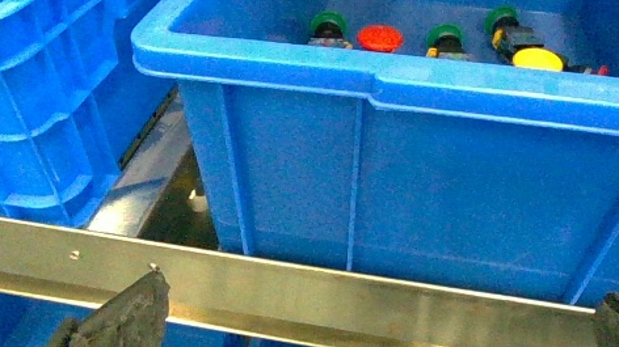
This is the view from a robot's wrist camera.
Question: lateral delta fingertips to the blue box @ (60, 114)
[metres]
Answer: Probably 0.179 m to the left.

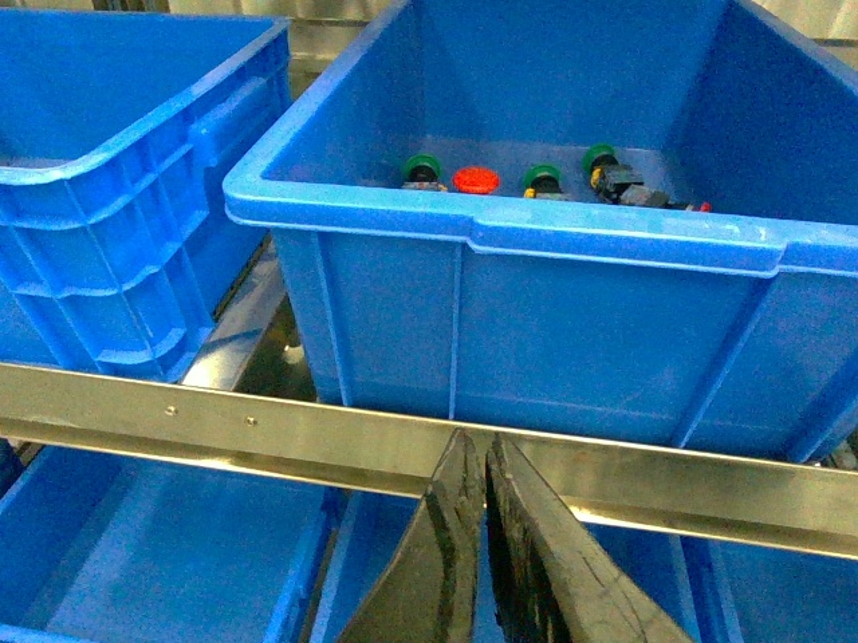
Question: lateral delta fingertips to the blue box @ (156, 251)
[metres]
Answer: Probably 0.181 m to the left.

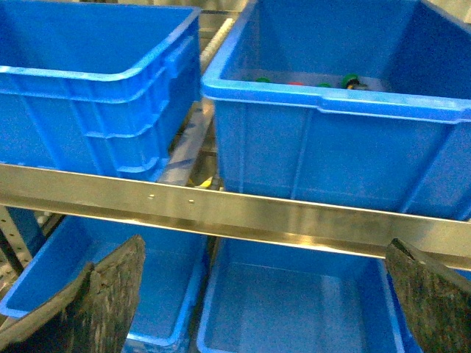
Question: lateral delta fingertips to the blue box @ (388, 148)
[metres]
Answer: Probably 0.152 m to the right.

